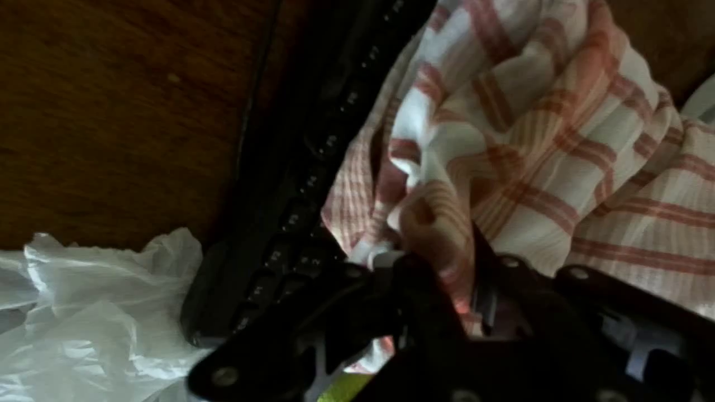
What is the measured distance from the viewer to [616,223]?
224mm

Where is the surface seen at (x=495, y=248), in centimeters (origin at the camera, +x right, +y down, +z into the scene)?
(5.4, 1.9, 16.5)

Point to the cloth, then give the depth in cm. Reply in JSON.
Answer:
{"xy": [519, 139], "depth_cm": 14.8}

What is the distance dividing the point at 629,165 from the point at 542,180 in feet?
0.210

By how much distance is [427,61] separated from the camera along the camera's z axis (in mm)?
146

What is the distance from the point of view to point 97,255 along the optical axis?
164mm

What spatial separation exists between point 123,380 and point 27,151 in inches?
4.04

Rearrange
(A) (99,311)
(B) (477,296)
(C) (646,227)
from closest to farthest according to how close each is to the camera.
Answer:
(B) (477,296) < (A) (99,311) < (C) (646,227)

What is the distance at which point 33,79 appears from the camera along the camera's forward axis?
137mm

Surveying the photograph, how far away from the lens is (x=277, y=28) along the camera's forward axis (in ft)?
0.528

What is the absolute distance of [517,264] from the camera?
0.127 metres

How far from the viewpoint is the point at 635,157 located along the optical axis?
0.660 ft

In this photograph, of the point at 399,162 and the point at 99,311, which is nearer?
the point at 399,162

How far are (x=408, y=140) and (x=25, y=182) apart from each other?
0.140 meters

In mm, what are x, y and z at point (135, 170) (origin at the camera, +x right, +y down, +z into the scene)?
(-89, -13, 163)

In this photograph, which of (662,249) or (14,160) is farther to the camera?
(662,249)

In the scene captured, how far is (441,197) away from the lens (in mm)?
129

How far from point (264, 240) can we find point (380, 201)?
2.29 inches
